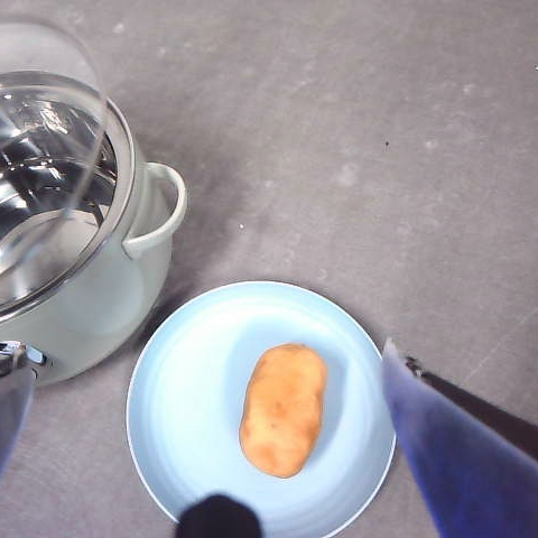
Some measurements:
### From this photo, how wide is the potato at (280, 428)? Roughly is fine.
5 centimeters

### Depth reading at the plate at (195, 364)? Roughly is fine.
42 centimeters

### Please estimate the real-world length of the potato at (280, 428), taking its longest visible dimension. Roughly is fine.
9 centimeters

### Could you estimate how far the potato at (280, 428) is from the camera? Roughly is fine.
34 centimeters

